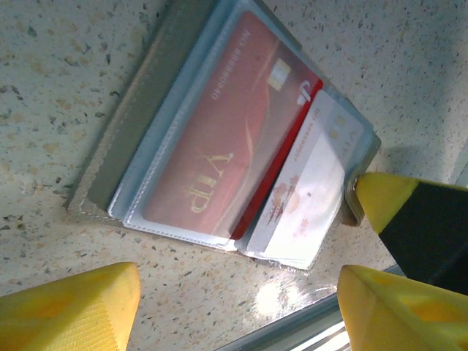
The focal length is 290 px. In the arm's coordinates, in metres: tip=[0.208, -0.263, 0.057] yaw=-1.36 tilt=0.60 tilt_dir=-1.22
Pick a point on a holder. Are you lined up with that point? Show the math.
Holder: at (131, 124)
Where the gripper would land, going straight down: (189, 227)
Error right in the picture: about -0.016 m
Error up in the picture: about 0.044 m
Picture right, in the arm's axes = (cos(yaw), sin(yaw)) = (cos(-1.36), sin(-1.36)) = (0.209, -0.978)
Picture up, in the arm's axes = (-sin(yaw), cos(yaw)) = (0.978, 0.209)
Move = error right * picture right + error up * picture up = -0.016 * (0.209, -0.978) + 0.044 * (0.978, 0.209) = (0.040, 0.025) m
Goal = tip + move = (0.208, -0.263) + (0.040, 0.025) = (0.248, -0.238) m
Distance to move = sqrt(0.040^2 + 0.025^2) = 0.047 m
Lined up (within 0.02 m)? 0.047 >= 0.02, so no
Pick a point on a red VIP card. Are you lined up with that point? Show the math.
Red VIP card: at (219, 139)
Where the gripper would land, going straight down: (189, 227)
Error right in the picture: about 0.016 m
Error up in the picture: about 0.036 m
Picture right, in the arm's axes = (cos(yaw), sin(yaw)) = (cos(-1.36), sin(-1.36)) = (0.209, -0.978)
Picture up, in the arm's axes = (-sin(yaw), cos(yaw)) = (0.978, 0.209)
Move = error right * picture right + error up * picture up = 0.016 * (0.209, -0.978) + 0.036 * (0.978, 0.209) = (0.039, -0.008) m
Goal = tip + move = (0.208, -0.263) + (0.039, -0.008) = (0.247, -0.271) m
Distance to move = sqrt(0.039^2 + (-0.008)^2) = 0.040 m
Lined up (within 0.02 m)? 0.040 >= 0.02, so no
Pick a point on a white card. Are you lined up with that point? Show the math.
White card: at (311, 190)
Where the gripper would land, going straight down: (189, 227)
Error right in the picture: about 0.071 m
Error up in the picture: about -0.001 m
Picture right, in the arm's axes = (cos(yaw), sin(yaw)) = (cos(-1.36), sin(-1.36)) = (0.209, -0.978)
Picture up, in the arm's axes = (-sin(yaw), cos(yaw)) = (0.978, 0.209)
Move = error right * picture right + error up * picture up = 0.071 * (0.209, -0.978) + (-0.001) * (0.978, 0.209) = (0.014, -0.070) m
Goal = tip + move = (0.208, -0.263) + (0.014, -0.070) = (0.222, -0.333) m
Distance to move = sqrt(0.014^2 + (-0.070)^2) = 0.071 m
Lined up (within 0.02 m)? 0.071 >= 0.02, so no
